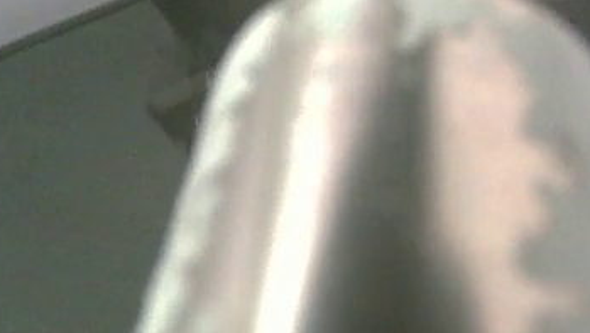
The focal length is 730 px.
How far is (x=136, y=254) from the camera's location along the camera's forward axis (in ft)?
1.149

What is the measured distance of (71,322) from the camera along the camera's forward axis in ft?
1.105

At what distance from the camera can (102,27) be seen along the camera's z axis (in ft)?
1.487

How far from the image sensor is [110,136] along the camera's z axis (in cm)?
39.7

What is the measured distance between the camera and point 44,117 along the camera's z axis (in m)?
0.416

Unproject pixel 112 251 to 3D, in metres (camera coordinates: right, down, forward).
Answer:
(-0.081, 0.037, 0.354)

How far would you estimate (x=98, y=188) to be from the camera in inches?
14.87

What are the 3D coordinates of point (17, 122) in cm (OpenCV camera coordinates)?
(-14.5, -2.5, 41.8)

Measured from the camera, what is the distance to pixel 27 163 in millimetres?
398

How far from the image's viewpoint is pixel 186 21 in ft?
0.635

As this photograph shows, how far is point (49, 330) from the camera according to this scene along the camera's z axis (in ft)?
1.102

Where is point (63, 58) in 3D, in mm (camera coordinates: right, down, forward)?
(-130, -63, 442)
